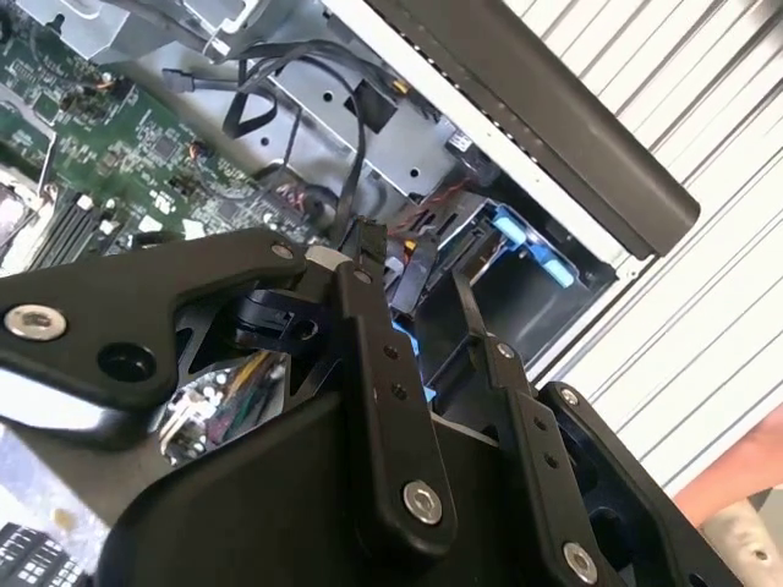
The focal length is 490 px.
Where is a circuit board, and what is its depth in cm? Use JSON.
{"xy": [124, 155], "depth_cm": 33.2}
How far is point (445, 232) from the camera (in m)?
0.235
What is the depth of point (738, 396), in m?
0.425
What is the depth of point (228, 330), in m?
0.100
